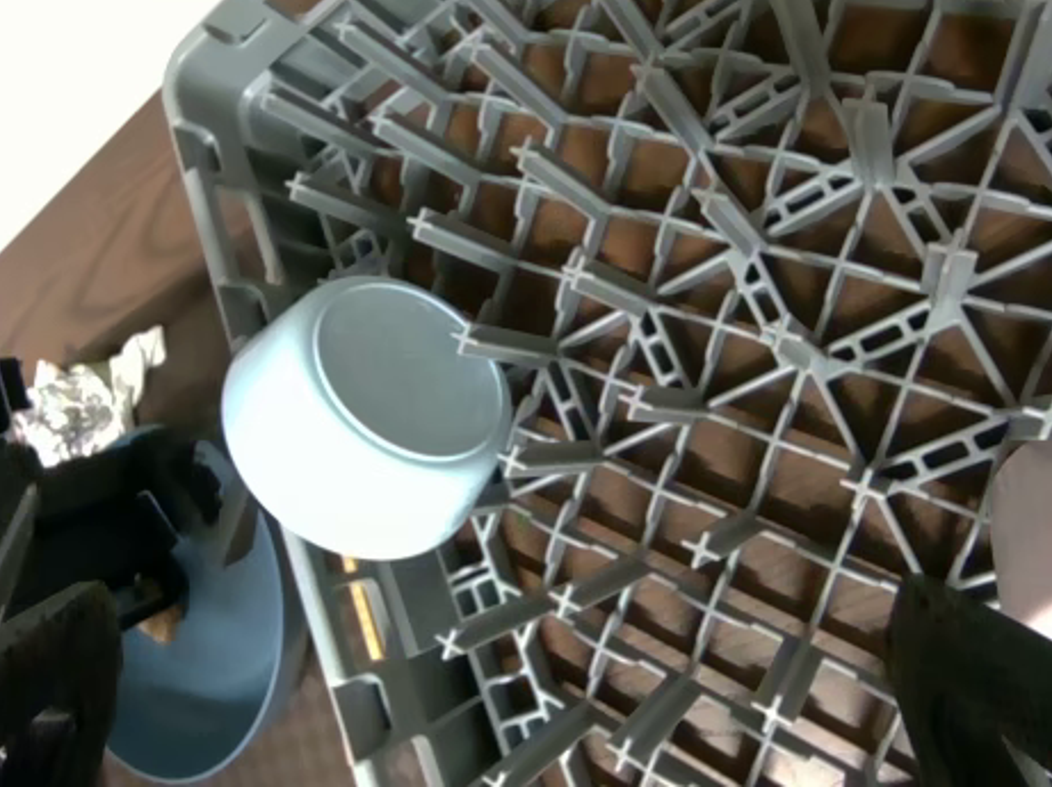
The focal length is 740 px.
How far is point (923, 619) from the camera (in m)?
0.083
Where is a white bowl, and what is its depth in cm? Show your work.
Pixel: (368, 418)
Opposite edges: (281, 315), (458, 527)
Apparent size = √((458 - 281)² + (527 - 315)²) = 276 px
Physical size ≈ 11.0 cm
Distance = focal length × physical size / apparent size = 740 × 11.0 / 276 = 29.5 cm
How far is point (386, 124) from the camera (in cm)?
32.1
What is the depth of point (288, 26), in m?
0.384
